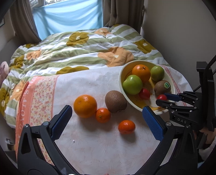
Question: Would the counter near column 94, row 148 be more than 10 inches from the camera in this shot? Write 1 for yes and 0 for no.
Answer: 0

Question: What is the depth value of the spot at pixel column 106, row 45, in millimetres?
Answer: 676 millimetres

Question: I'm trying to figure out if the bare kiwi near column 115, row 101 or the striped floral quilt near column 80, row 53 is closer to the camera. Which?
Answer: the bare kiwi

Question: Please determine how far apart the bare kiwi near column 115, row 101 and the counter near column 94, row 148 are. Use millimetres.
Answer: 130 millimetres

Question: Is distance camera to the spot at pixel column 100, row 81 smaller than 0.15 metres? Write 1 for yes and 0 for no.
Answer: 0

